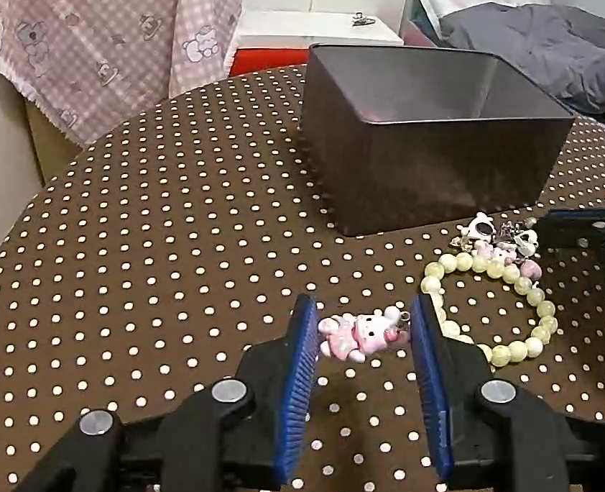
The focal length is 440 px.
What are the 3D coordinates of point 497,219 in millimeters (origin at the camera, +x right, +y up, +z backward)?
(116, 14, -248)

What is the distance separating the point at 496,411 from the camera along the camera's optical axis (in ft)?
0.230

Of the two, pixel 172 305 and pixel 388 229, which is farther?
pixel 388 229

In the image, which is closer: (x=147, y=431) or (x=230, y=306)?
(x=147, y=431)

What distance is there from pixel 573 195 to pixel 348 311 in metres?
0.199

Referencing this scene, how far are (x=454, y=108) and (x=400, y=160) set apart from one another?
136mm

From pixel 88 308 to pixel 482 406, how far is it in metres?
0.167

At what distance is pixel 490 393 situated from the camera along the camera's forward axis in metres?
0.075

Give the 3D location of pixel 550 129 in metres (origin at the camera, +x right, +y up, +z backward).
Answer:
(0.137, 0.063, -0.213)

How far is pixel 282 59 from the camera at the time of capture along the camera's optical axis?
1.299 metres

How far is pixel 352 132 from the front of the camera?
192mm

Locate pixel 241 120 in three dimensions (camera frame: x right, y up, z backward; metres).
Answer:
(-0.044, 0.086, -0.300)

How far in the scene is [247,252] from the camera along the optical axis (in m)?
0.214

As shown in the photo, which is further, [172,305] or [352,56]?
[352,56]

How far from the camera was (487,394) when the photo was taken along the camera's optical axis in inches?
2.93

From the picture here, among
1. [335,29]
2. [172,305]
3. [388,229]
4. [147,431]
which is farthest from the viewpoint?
[335,29]

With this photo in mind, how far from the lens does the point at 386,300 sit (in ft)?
0.658

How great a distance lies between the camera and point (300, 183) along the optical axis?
256mm

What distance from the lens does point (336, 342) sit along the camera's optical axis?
0.408ft

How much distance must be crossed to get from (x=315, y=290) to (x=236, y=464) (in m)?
0.136

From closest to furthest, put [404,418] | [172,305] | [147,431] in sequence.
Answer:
[147,431] → [404,418] → [172,305]

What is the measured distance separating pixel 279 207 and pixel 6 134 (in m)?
0.933

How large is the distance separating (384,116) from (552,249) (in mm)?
143
